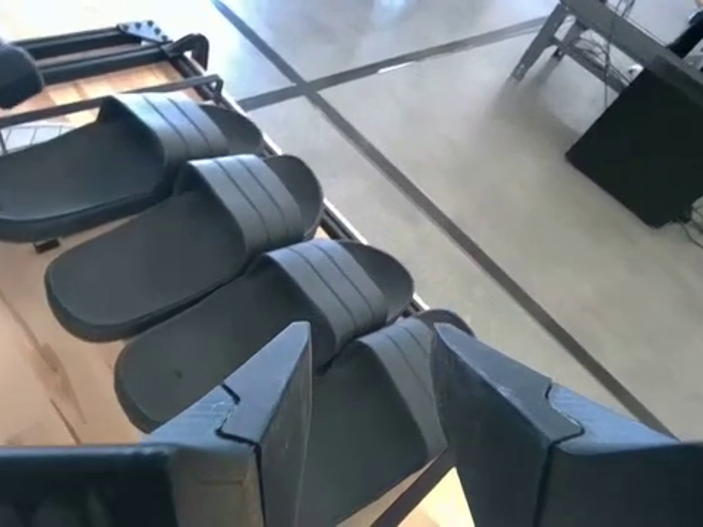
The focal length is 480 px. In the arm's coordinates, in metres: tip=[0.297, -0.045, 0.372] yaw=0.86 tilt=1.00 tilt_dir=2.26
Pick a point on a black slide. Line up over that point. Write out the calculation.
Black slide: pixel (136, 275)
Spot straight below the gripper: (264, 497)
Gap right in the picture ≈ -0.102 m
Gap up in the picture ≈ 0.137 m
Picture right, in the arm's axes = (cos(yaw), sin(yaw)) = (cos(0.86), sin(0.86)) = (0.652, 0.758)
Picture up, in the arm's axes = (-sin(yaw), cos(yaw)) = (-0.758, 0.652)
Move = gap right * picture right + gap up * picture up = -0.102 * (0.652, 0.758) + 0.137 * (-0.758, 0.652) = (-0.170, 0.012) m
New position = tip + move = (0.297, -0.045) + (-0.170, 0.012) = (0.127, -0.033) m
Length of the move = sqrt((-0.170)^2 + 0.012^2) = 0.170 m
Lined up already (within 0.02 m)? 0.170 >= 0.02, so no
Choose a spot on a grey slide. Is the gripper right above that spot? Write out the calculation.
Grey slide: pixel (87, 177)
Spot straight below the gripper: (264, 497)
Gap right in the picture ≈ -0.159 m
Gap up in the picture ≈ 0.220 m
Picture right, in the arm's axes = (cos(yaw), sin(yaw)) = (cos(0.86), sin(0.86)) = (0.652, 0.758)
Picture up, in the arm's axes = (-sin(yaw), cos(yaw)) = (-0.758, 0.652)
Move = gap right * picture right + gap up * picture up = -0.159 * (0.652, 0.758) + 0.220 * (-0.758, 0.652) = (-0.270, 0.023) m
New position = tip + move = (0.297, -0.045) + (-0.270, 0.023) = (0.027, -0.022) m
Length of the move = sqrt((-0.270)^2 + 0.023^2) = 0.271 m
Lined up (within 0.02 m)? 0.271 >= 0.02, so no
